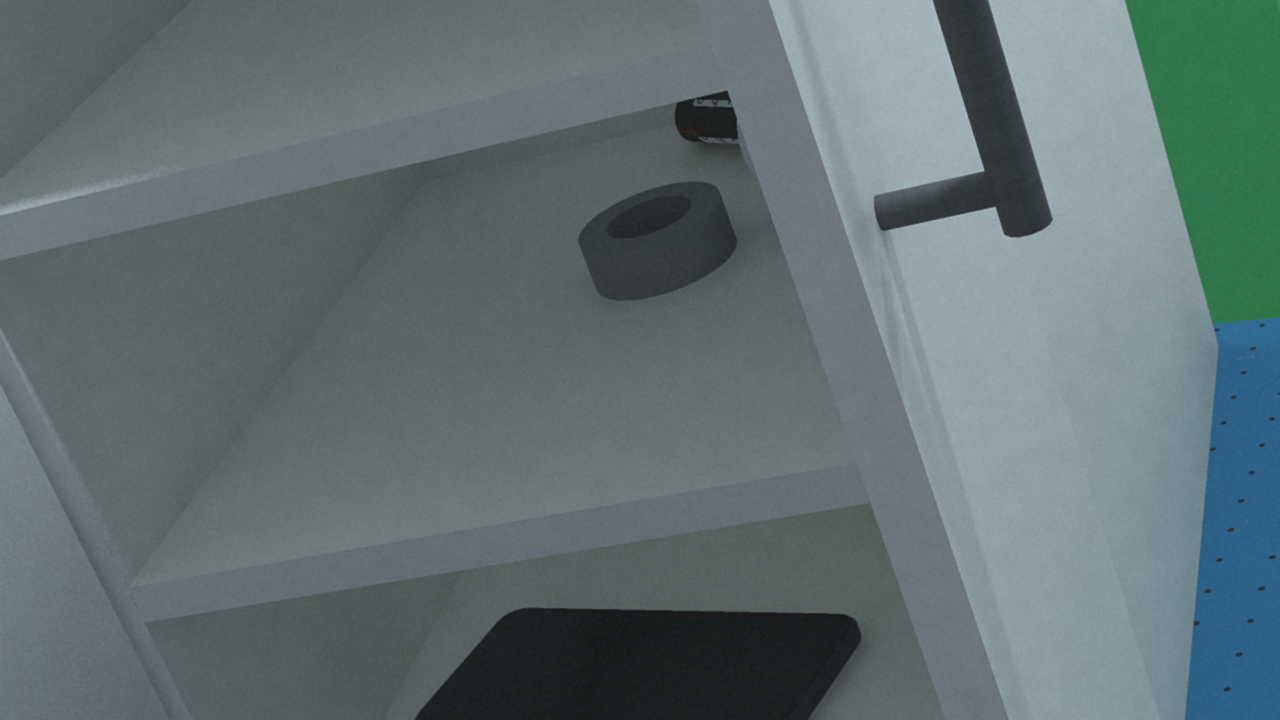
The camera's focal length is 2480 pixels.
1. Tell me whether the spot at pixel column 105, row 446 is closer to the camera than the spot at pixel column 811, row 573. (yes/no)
Yes
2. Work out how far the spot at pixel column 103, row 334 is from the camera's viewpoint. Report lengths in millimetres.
About 816 millimetres
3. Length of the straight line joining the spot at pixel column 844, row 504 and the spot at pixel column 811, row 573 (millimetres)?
About 216 millimetres
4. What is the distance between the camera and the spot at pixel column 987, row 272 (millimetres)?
About 624 millimetres
